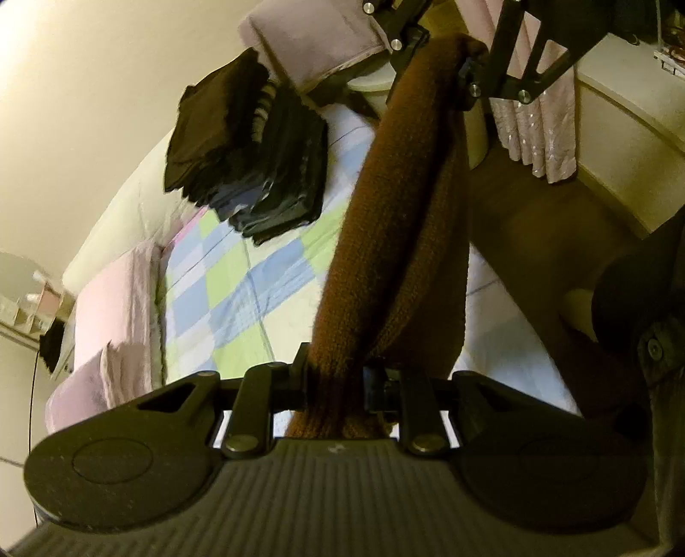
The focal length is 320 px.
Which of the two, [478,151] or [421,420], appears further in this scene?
[478,151]

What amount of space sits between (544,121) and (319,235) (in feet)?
2.394

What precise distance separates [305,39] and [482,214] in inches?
32.85

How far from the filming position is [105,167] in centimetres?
102.0

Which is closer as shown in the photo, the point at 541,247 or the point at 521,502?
the point at 521,502

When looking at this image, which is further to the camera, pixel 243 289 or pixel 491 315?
pixel 243 289

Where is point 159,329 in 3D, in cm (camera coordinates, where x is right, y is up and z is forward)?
(-57.9, -18.4, 91.3)

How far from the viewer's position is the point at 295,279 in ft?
2.248

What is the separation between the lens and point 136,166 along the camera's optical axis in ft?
3.524

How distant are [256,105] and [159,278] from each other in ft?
2.532

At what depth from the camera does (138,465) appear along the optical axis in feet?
0.150

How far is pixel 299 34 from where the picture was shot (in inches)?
28.80

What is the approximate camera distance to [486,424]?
6.2 centimetres

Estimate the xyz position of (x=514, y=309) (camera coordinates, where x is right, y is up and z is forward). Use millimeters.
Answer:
(265, -54, 419)

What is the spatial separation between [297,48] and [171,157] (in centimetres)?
51.7

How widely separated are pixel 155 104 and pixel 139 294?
706 millimetres

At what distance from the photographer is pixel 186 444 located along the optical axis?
2.20 inches

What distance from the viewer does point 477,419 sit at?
67 mm

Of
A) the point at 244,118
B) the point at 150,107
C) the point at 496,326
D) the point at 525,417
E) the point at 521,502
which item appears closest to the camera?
the point at 521,502

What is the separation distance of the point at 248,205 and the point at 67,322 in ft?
5.372

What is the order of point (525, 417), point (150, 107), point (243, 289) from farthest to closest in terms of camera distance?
point (150, 107) → point (243, 289) → point (525, 417)

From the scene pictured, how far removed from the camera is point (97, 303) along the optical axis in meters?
0.886

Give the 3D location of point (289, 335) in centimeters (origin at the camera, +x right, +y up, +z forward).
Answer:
(-9.6, -12.8, 63.6)
